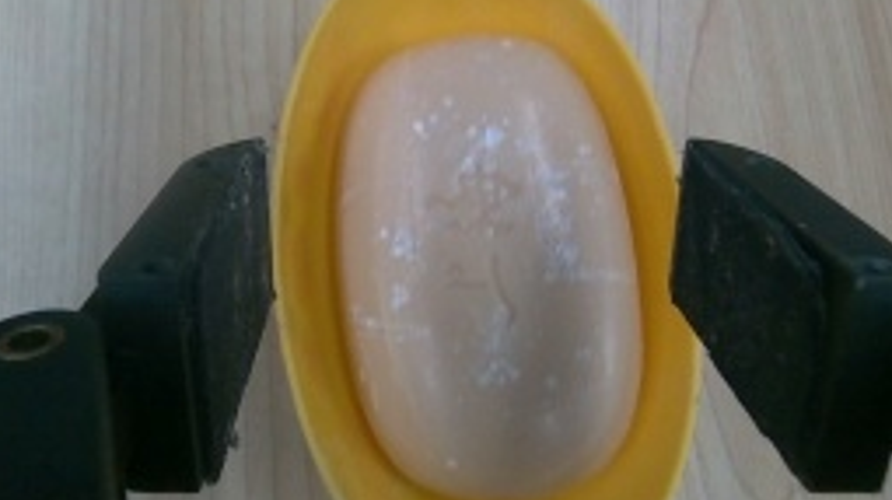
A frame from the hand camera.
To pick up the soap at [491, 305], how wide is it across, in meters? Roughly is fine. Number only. 0.05
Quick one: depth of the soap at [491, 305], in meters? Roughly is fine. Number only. 0.14
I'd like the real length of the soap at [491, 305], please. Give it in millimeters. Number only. 86
